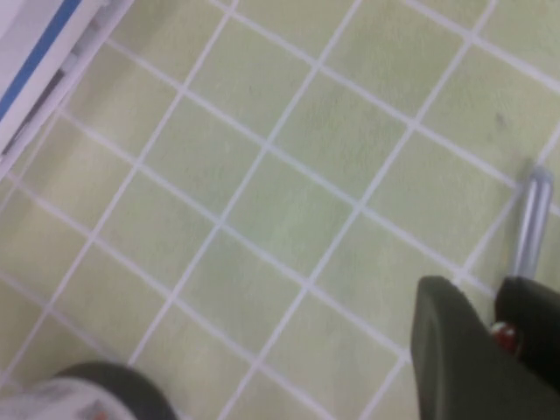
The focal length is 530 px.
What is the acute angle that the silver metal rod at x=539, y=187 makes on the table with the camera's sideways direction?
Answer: 79°
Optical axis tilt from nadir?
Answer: 12°
